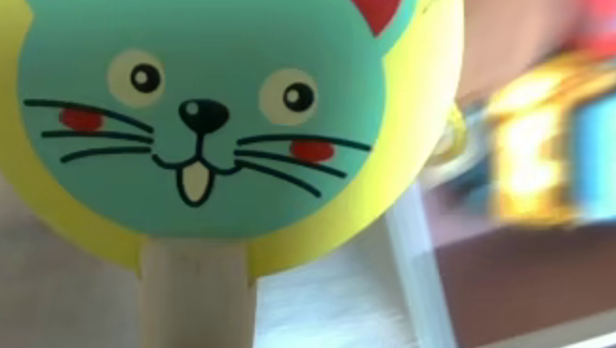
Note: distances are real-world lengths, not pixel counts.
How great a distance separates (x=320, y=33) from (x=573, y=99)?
149 mm

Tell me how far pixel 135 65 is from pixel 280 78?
1.6cm

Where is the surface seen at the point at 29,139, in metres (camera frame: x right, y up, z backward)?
(-0.033, 0.004, -0.069)

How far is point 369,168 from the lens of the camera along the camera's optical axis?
7.6cm

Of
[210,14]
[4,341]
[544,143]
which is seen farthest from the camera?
[4,341]

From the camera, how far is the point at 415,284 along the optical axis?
0.272 metres

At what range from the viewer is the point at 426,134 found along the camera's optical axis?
0.079m

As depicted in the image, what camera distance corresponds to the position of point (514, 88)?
0.632ft

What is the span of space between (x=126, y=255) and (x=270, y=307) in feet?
0.634

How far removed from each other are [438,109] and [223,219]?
2.9 centimetres

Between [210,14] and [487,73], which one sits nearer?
[210,14]

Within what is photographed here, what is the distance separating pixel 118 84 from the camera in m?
0.067

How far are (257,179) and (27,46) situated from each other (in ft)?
0.100

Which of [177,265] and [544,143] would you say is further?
[544,143]

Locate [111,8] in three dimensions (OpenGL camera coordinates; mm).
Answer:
(-21, 18, -65)

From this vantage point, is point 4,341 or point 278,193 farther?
point 4,341

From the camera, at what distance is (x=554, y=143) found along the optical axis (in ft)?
0.663

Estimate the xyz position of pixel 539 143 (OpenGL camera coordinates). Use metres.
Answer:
(0.069, 0.009, -0.203)

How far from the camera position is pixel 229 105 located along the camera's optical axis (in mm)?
69

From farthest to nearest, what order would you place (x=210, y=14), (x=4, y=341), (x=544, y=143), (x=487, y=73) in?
(x=4, y=341) > (x=544, y=143) > (x=487, y=73) > (x=210, y=14)

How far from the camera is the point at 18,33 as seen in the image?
0.216ft

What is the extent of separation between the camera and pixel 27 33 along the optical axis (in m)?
0.066

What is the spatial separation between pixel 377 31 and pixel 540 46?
0.124 meters
